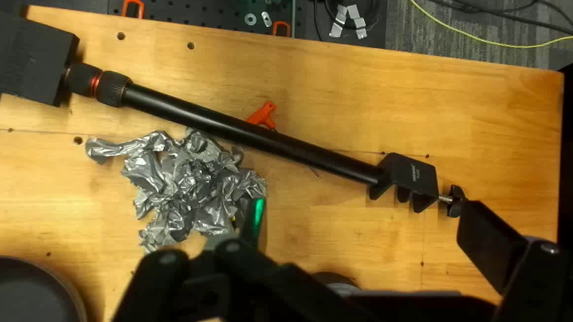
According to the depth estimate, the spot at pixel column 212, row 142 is 42.5 cm from the camera.
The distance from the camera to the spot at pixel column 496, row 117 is 52.6 cm.
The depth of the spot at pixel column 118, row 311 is 8.8 cm.
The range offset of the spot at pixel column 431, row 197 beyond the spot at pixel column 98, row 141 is 5.9 cm.
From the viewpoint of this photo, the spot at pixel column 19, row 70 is 37.4 cm away.
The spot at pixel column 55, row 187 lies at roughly 41.9 cm from the camera.
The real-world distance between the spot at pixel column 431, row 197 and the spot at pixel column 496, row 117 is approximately 18.4 cm.
